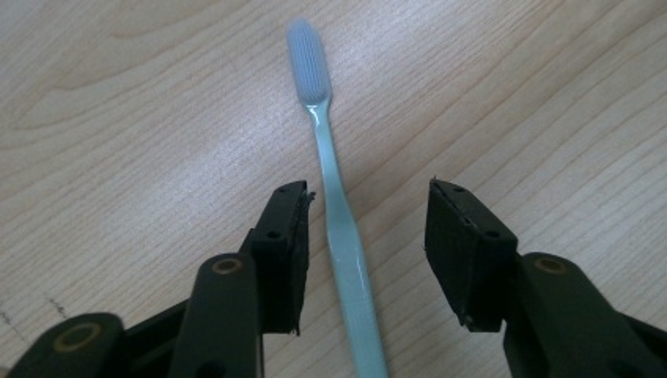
The camera is separated from the toothbrush seen at [334, 196] by 131 millimetres.
In this image, the depth of pixel [598, 41] is roughly 123 millimetres.
The distance between the lens and pixel [13, 164] is 134 millimetres.
Going straight from the toothbrush seen at [334, 196] to pixel [633, 194] covers 114 millimetres.
The camera depth at pixel [343, 289] is 135 millimetres.
